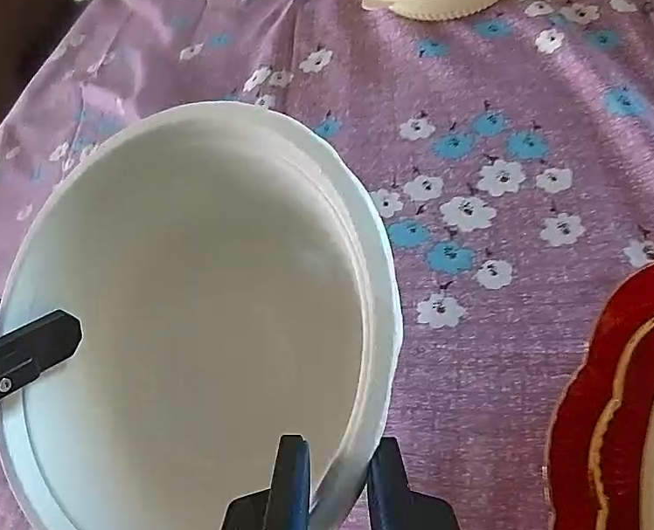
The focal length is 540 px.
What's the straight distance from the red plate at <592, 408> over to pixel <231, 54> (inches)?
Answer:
15.5 inches
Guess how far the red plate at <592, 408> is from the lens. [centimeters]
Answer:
16.4 centimeters
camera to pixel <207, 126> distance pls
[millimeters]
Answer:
166 millimeters
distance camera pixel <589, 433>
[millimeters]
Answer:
162 millimeters
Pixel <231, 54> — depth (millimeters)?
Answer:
432 millimeters
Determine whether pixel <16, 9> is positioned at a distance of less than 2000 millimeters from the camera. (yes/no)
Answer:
yes
